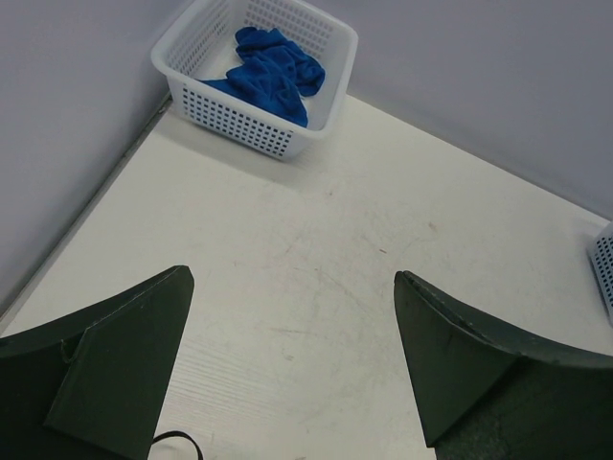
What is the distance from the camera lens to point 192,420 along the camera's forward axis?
0.381 meters

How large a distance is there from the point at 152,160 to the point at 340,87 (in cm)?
30.6

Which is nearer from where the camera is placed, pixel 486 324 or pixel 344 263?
pixel 486 324

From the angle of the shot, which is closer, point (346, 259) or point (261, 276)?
point (261, 276)

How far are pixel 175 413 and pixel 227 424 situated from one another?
2.13 inches

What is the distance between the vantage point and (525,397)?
0.061 metres

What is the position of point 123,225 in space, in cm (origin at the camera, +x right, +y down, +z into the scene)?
(-22.5, -1.1, 46.4)

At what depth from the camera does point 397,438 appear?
44.2cm

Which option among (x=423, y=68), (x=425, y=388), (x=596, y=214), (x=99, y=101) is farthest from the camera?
(x=596, y=214)

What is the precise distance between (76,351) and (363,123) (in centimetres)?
73.3

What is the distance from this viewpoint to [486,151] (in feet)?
2.854

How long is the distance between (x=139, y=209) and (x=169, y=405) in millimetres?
242

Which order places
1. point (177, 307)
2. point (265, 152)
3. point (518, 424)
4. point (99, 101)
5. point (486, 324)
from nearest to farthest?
point (518, 424)
point (486, 324)
point (177, 307)
point (99, 101)
point (265, 152)

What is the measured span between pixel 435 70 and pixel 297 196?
1.376ft

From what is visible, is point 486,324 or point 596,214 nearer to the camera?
point 486,324

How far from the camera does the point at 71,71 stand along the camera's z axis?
0.370 meters

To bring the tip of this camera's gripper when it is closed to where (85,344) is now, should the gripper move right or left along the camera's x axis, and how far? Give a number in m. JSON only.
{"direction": "left", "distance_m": 0.042}

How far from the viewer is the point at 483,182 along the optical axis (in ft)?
2.569

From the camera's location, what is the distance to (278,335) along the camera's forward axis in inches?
18.04

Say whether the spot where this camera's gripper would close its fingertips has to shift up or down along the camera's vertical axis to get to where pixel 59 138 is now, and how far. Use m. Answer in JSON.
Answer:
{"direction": "up", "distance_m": 0.117}

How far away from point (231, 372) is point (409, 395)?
0.748 ft

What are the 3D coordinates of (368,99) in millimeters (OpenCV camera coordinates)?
(142, -301, 838)

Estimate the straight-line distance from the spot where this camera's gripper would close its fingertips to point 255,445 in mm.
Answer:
317

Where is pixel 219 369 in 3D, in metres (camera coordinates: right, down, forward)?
(-0.094, 0.150, 0.416)

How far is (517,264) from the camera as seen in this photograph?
68.3 centimetres

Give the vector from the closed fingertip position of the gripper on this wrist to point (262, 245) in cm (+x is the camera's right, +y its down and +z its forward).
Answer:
(-5.2, -0.1, 36.8)

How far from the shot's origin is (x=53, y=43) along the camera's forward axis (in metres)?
0.330
